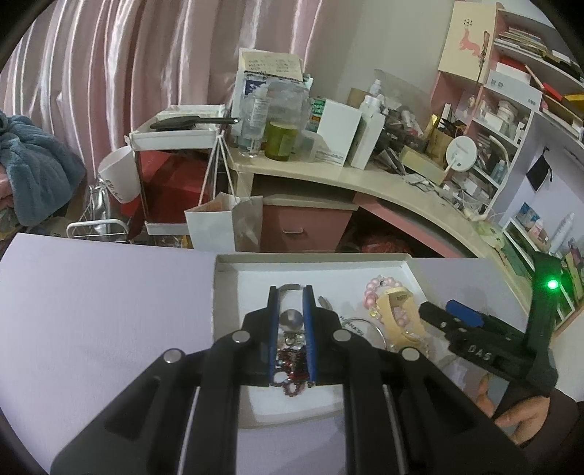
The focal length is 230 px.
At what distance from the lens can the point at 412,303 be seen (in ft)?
0.837

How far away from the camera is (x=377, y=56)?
67.2cm

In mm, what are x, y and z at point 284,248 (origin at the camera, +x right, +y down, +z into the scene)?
(-21, 32, 746)

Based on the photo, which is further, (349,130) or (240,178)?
(349,130)

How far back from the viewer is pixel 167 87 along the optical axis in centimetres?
58.3

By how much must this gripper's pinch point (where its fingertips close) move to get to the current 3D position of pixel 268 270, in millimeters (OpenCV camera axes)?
(-28, 5, 149)

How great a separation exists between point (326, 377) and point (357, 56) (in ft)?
3.406

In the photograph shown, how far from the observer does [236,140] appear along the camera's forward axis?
0.546 meters

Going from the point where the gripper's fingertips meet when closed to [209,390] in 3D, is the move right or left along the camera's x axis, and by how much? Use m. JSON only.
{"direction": "left", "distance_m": 0.023}

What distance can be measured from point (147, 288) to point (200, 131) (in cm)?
33.5

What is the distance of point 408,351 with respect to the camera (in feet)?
0.210

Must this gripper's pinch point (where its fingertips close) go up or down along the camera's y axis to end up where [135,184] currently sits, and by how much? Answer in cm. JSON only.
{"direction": "up", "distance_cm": 15.7}

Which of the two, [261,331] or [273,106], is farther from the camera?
[273,106]

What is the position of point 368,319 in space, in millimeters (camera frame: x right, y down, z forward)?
(97, 100, 257)

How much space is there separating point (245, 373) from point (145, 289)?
0.217 metres

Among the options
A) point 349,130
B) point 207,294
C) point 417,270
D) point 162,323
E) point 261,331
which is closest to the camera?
point 261,331

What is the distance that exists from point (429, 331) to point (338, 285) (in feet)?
0.500

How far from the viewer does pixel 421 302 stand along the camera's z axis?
0.961ft

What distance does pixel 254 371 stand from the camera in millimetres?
65

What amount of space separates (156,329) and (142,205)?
418 millimetres

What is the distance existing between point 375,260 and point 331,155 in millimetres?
422

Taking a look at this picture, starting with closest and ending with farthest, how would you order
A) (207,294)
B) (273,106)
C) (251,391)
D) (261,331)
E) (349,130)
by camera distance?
(261,331) → (251,391) → (207,294) → (273,106) → (349,130)

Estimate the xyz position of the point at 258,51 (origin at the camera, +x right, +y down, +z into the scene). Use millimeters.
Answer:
(-95, -547, 482)

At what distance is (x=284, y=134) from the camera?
1.704ft

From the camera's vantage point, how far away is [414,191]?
688 millimetres

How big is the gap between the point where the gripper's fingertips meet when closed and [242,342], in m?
0.060

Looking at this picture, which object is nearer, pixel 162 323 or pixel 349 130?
pixel 162 323
